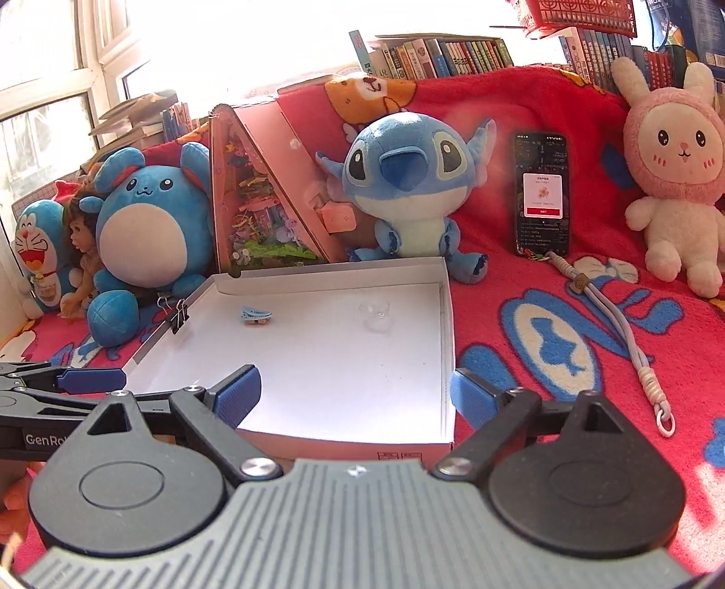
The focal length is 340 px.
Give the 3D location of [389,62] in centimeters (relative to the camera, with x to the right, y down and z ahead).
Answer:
(4.5, -33.4, 41.8)

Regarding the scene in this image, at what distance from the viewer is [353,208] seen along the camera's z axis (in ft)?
1.29

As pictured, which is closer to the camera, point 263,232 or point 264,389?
point 264,389

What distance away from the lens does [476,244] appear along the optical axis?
1.391 ft

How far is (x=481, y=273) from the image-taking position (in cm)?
35.0

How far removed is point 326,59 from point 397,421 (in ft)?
2.11

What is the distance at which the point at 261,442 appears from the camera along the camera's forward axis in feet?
0.67

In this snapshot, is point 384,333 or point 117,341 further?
point 117,341

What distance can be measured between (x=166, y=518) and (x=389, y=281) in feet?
1.14

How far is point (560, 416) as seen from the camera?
76mm

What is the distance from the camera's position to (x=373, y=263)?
0.37 meters

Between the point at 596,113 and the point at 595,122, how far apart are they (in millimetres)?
14

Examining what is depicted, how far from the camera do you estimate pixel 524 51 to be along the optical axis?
366 millimetres

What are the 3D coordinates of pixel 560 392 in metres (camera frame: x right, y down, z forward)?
(0.151, 0.078, 0.212)

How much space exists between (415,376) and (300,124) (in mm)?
360

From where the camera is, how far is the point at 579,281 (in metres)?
0.31

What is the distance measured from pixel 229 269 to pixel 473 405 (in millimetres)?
407

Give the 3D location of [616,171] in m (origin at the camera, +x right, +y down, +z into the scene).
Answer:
(0.356, -0.162, 0.344)

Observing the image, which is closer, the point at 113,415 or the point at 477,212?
the point at 113,415

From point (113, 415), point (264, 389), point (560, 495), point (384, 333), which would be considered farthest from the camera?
point (384, 333)

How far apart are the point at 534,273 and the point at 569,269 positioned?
4.3cm

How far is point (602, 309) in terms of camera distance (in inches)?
10.72

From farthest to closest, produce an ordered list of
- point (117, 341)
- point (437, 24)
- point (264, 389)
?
1. point (437, 24)
2. point (117, 341)
3. point (264, 389)
